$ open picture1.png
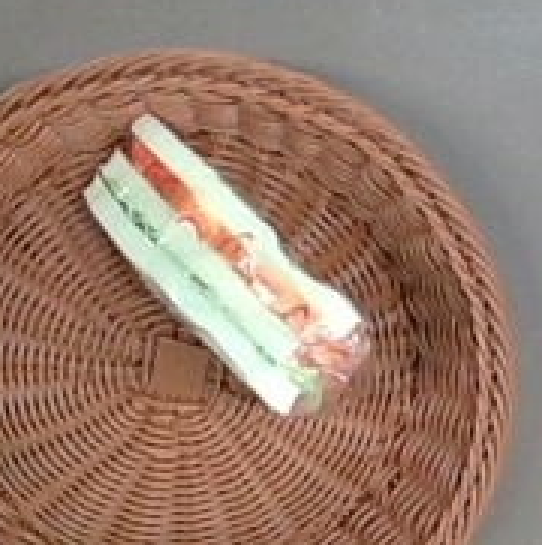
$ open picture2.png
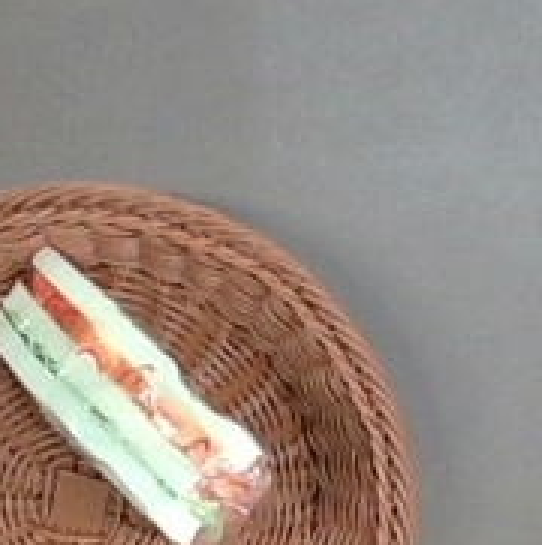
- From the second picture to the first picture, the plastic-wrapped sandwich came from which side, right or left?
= left
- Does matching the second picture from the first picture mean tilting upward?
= yes
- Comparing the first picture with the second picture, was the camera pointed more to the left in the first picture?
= yes
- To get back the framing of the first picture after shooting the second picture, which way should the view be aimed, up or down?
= down
